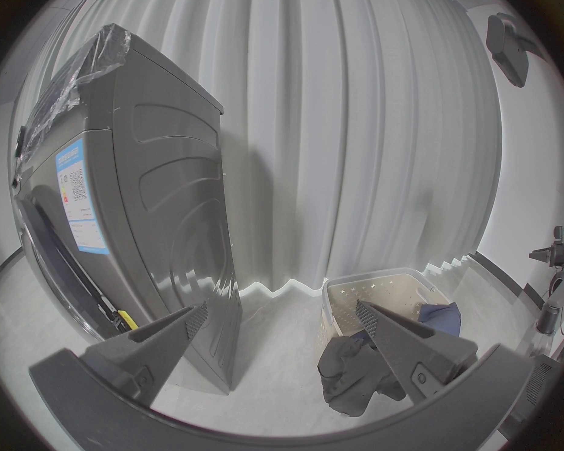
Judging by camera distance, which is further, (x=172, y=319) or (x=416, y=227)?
(x=416, y=227)

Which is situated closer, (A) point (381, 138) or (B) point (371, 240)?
(A) point (381, 138)

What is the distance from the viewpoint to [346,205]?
70.1 centimetres

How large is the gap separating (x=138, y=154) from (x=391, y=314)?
257 mm

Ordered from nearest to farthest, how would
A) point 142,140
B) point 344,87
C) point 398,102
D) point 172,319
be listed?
point 172,319 → point 142,140 → point 344,87 → point 398,102

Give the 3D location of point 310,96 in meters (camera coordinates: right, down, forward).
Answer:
(0.117, -0.511, 0.511)

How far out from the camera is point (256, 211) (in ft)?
2.20

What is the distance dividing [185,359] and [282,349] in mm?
465

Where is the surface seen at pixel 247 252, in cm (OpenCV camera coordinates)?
(-16.7, 12.9, 74.9)

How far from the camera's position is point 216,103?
332 millimetres

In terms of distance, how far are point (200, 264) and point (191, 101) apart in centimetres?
31.7

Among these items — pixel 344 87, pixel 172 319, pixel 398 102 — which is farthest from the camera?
pixel 398 102

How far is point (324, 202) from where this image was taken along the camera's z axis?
642mm

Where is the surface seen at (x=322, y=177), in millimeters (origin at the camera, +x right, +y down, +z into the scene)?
(163, -193, 609)

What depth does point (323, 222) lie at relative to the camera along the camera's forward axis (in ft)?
2.20

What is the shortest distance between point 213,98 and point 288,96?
0.993ft

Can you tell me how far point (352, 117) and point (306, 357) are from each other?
3.242 ft

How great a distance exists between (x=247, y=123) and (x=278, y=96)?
0.536 feet

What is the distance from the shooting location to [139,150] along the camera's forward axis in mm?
126

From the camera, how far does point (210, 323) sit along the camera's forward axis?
31.5cm

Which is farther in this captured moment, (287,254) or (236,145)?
(287,254)

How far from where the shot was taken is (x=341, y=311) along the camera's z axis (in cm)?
50.7

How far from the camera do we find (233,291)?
538 mm
